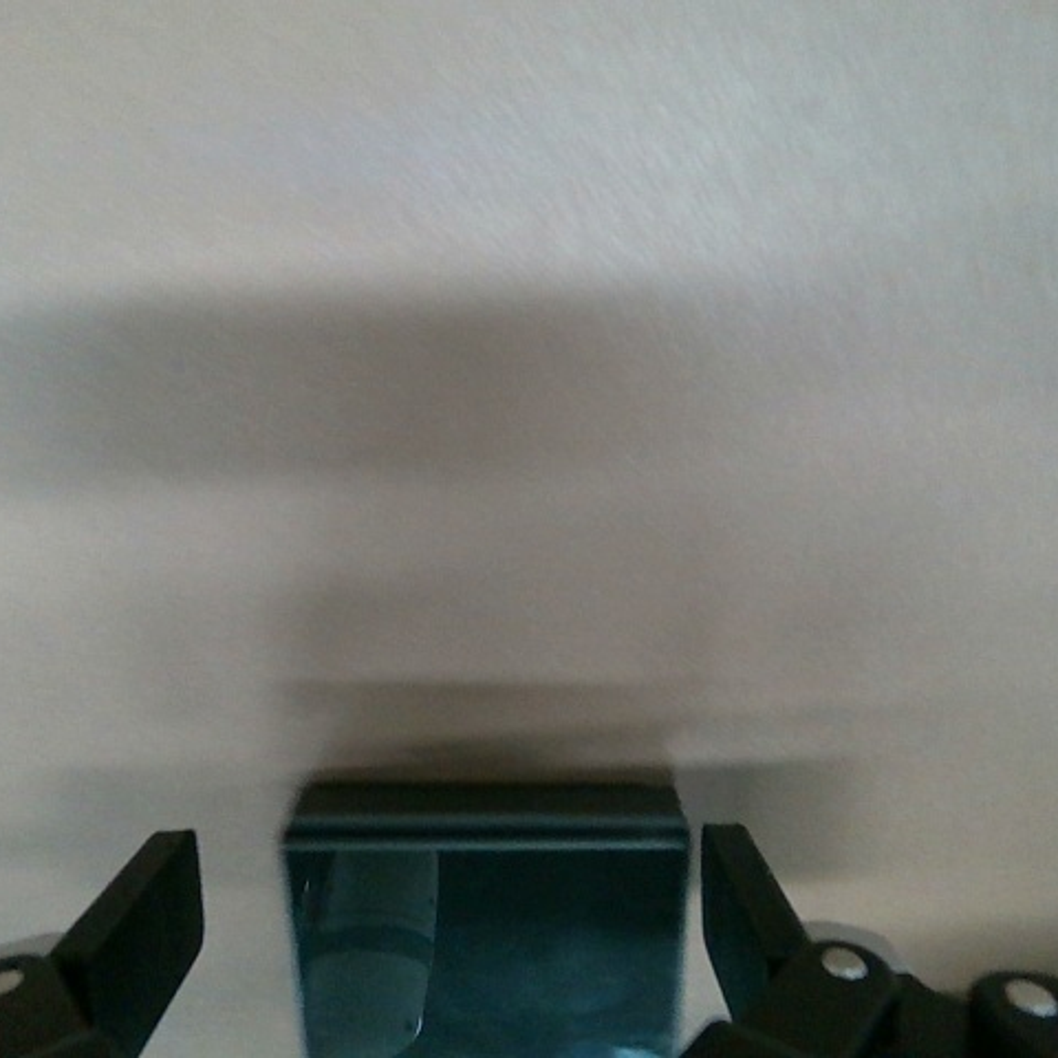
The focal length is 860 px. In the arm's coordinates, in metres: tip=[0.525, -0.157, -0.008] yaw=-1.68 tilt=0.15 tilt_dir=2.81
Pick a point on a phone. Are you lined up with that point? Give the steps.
Phone: at (486, 913)
Spot straight below the gripper: (451, 842)
Error right in the image ≈ 0.007 m
Error up in the image ≈ -0.003 m
Image right, in the arm's axes = (cos(yaw), sin(yaw)) = (cos(-1.68), sin(-1.68)) = (-0.109, -0.994)
Image up, in the arm's axes = (-sin(yaw), cos(yaw)) = (0.994, -0.109)
Move = error right * image right + error up * image up = 0.007 * (-0.109, -0.994) + (-0.003) * (0.994, -0.109) = (-0.004, -0.007) m
Goal = tip + move = (0.525, -0.157) + (-0.004, -0.007) = (0.521, -0.164) m
Length of the move = sqrt((-0.004)^2 + (-0.007)^2) = 0.008 m
Lined up (within 0.02 m)? 0.008 < 0.02, so yes
